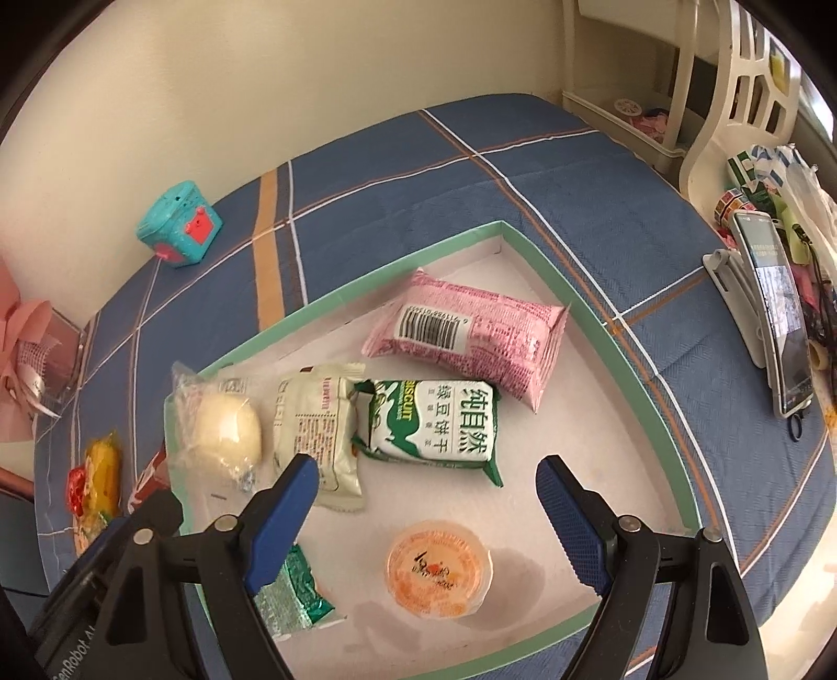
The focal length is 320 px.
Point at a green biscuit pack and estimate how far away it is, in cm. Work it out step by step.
Pixel: (434, 424)
Edges: (369, 421), (496, 435)
Size in pixels = √((496 - 369)² + (435 - 421)²) = 128 px
Actual size ≈ 6.4 cm
Depth = focal length · actual size / size in pixels = 320 · 6.4 / 128 = 16.0 cm
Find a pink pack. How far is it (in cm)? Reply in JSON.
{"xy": [471, 335], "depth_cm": 15.9}
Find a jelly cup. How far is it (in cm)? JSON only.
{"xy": [440, 568], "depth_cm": 11.9}
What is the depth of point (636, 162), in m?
0.253
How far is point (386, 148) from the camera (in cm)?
31.4
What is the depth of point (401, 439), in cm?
15.4
